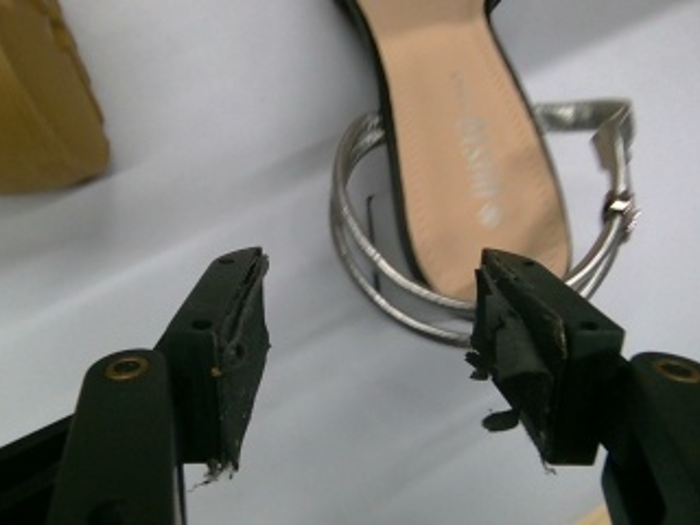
Along the camera's viewing axis, the surface at <265, 60> is 20.1 centimeters out.
From the lens, the surface at <95, 169> is about 15.7 centimeters away.
By my estimate, the surface at <197, 259> is 17.9 centimeters from the camera.
